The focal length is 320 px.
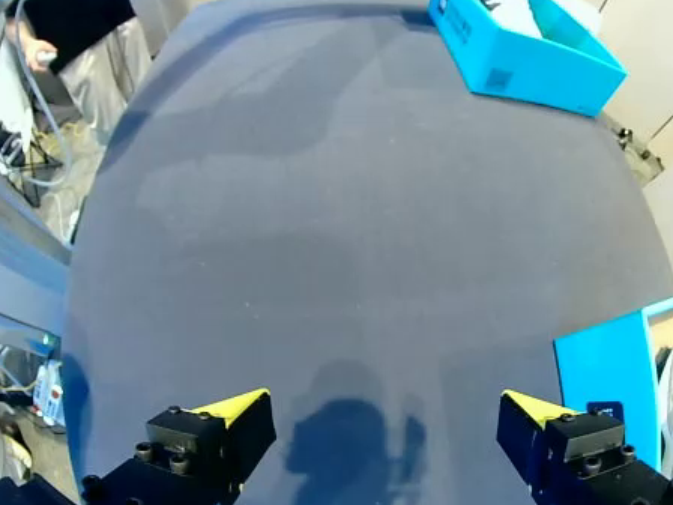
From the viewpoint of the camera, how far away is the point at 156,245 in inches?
14.00

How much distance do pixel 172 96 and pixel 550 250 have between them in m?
0.66

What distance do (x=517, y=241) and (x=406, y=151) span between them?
184mm

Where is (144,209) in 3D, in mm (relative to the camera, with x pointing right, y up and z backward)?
(-267, 64, -379)

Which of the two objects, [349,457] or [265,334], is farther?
[265,334]

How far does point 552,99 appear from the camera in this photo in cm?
43.2

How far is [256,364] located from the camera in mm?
297

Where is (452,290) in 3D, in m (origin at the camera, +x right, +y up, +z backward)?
(0.124, -0.040, -0.320)

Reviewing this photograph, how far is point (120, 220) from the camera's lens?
37.5cm

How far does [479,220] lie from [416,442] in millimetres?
264

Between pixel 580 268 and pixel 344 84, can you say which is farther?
pixel 344 84

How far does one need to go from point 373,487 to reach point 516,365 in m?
0.20

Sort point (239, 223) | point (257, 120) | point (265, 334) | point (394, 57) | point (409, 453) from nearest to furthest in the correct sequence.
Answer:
point (409, 453) < point (265, 334) < point (239, 223) < point (257, 120) < point (394, 57)

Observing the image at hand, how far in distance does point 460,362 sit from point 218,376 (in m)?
0.25

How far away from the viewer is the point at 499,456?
0.804ft

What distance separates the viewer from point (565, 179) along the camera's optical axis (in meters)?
0.38

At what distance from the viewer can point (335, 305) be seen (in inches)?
12.54

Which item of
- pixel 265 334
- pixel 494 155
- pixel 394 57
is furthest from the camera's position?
pixel 394 57

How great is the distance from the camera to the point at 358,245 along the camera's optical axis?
13.54 inches

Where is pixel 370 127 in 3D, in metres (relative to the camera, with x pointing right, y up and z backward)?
(0.042, 0.175, -0.415)

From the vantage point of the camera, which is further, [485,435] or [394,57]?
[394,57]

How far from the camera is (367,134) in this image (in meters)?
0.41

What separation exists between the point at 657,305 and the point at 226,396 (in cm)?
41.8
